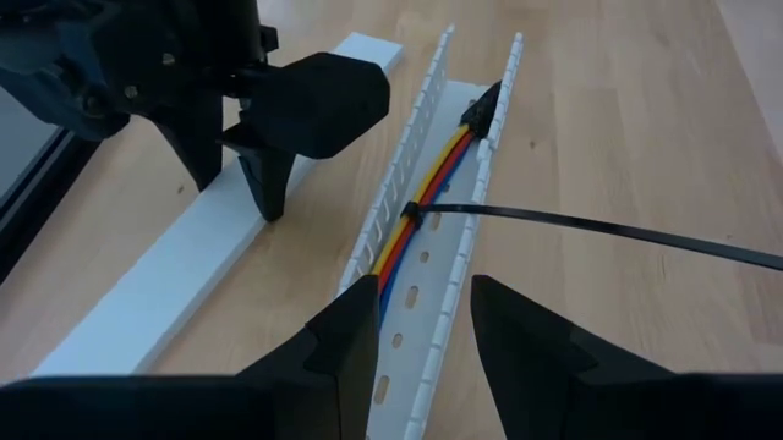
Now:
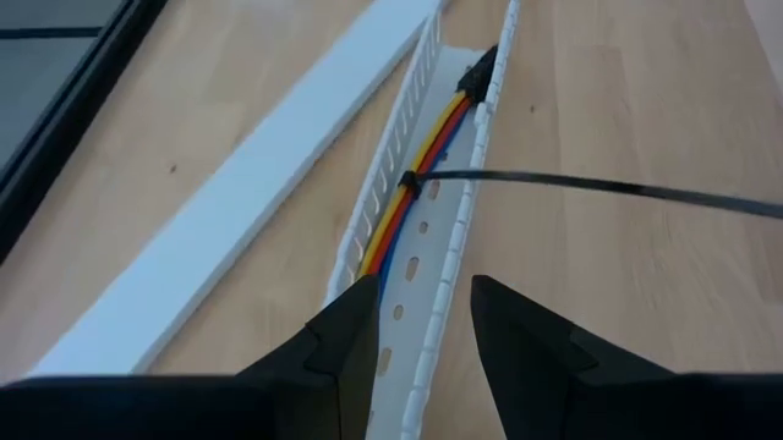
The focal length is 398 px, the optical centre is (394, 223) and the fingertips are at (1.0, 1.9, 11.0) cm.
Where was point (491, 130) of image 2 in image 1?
[492, 166]
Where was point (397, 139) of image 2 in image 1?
[401, 171]
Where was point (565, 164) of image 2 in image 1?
[564, 203]
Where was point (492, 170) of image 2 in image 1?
[493, 205]
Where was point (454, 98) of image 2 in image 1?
[457, 131]
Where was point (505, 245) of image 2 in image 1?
[504, 279]
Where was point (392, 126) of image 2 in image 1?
[397, 160]
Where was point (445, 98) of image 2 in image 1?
[449, 130]
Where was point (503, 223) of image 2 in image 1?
[502, 257]
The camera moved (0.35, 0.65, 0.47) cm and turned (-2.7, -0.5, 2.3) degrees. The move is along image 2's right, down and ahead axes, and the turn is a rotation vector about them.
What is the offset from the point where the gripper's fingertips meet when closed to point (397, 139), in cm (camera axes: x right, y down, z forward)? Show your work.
Same point in image 1: (401, 171)
Lens distortion: small, but the parallax is too slight for a reliable depth
Depth ≈ 25.2 cm
Right of the camera = (x − centre x) × depth / focal length = (397 − 394) × 25.2 / 398 = 0.2 cm
Down from the camera = (y − centre y) × depth / focal length = (139 − 223) × 25.2 / 398 = -5.3 cm
Offset = (right, down, depth) − fingertips = (0.2, -5.3, 25.2) − (1.0, 1.9, 11.0) = (-0.8, -7.2, 14.2) cm
Between the fingers? no
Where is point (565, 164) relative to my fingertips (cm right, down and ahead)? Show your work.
Same point in image 1: (564, 203)
Lens distortion: small, but the parallax is too slight for a reliable depth
Depth ≈ 23.3 cm
Right of the camera = (x − centre x) × depth / focal length = (565 − 394) × 23.3 / 398 = 10.0 cm
Down from the camera = (y − centre y) × depth / focal length = (164 − 223) × 23.3 / 398 = -3.5 cm
Offset = (right, down, depth) − fingertips = (10.0, -3.5, 23.3) − (1.0, 1.9, 11.0) = (9.0, -5.4, 12.3) cm
Between the fingers? no
